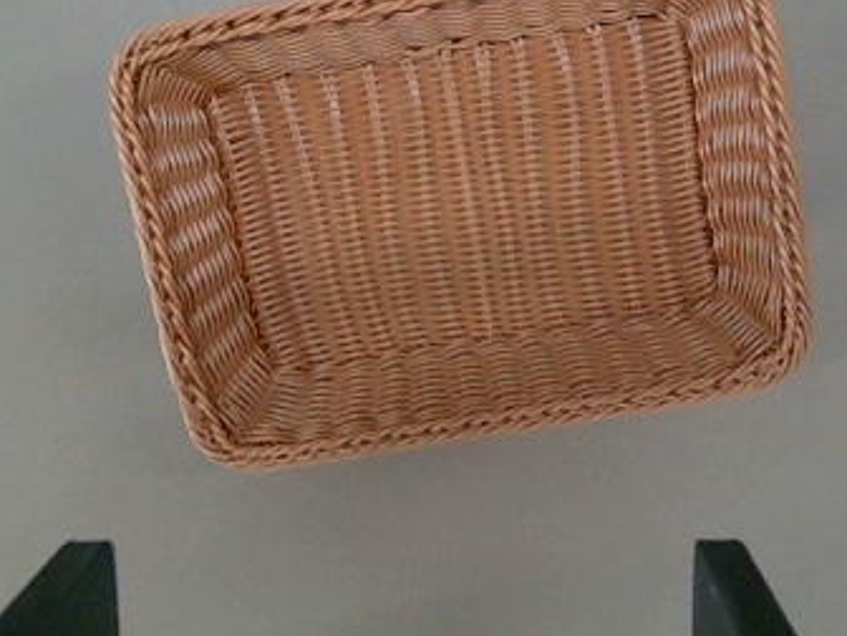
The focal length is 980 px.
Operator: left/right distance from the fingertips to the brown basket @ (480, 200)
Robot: Right by 1.6 centimetres.
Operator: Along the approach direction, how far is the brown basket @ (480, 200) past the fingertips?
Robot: 40.3 centimetres.
